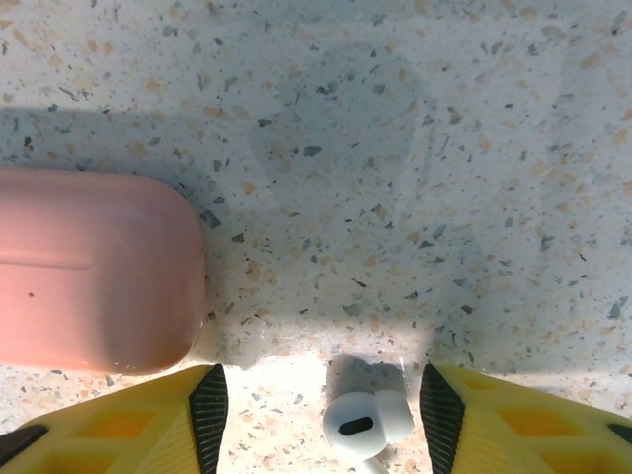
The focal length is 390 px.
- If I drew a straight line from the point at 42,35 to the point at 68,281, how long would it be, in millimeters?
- roughly 52 millimeters
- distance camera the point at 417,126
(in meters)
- The point at 417,126 sits about 0.081 meters away.
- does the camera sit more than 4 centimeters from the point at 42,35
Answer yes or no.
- yes
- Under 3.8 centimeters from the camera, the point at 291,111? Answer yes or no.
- no
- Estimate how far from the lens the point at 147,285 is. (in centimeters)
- I'd say 7.3 centimeters.
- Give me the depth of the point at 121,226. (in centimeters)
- I'd say 7.0 centimeters.
